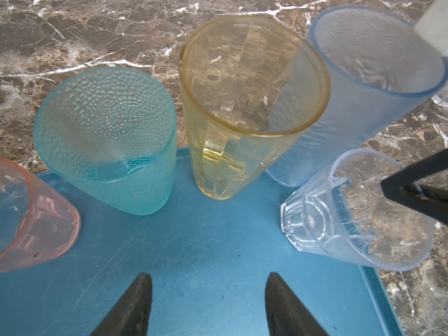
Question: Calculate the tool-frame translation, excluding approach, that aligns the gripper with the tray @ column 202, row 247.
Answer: left by 3 millimetres, down by 68 millimetres

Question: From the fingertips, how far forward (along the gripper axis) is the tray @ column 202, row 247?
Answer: 90 millimetres

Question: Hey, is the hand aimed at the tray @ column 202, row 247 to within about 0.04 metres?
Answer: no

